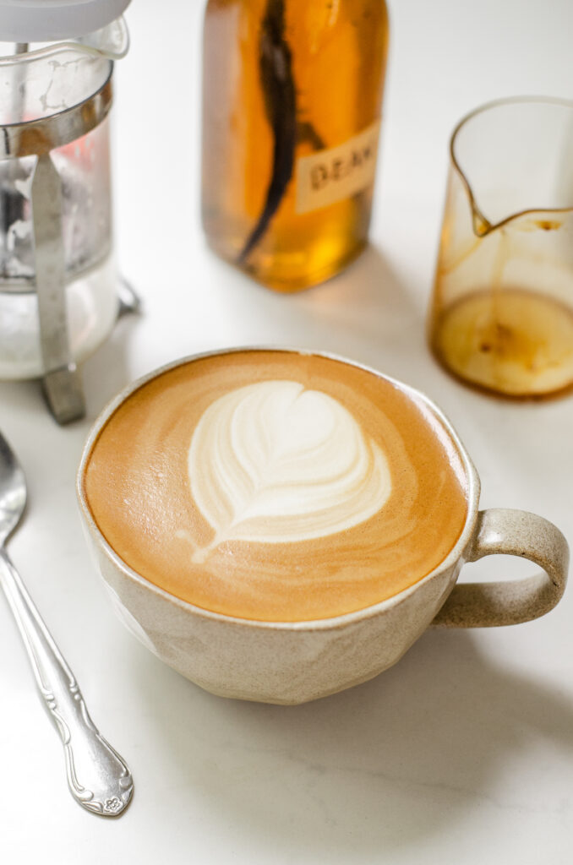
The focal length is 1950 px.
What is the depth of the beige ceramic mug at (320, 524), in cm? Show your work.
Opposite edges: (85, 531), (562, 534)
Real span ≈ 16.0 cm
Span in pixels = √((562 - 85)² + (534 - 531)²) = 477 px
Distance = focal length × real span / span in pixels = 1950 × 16.0 / 477 = 65.4 cm
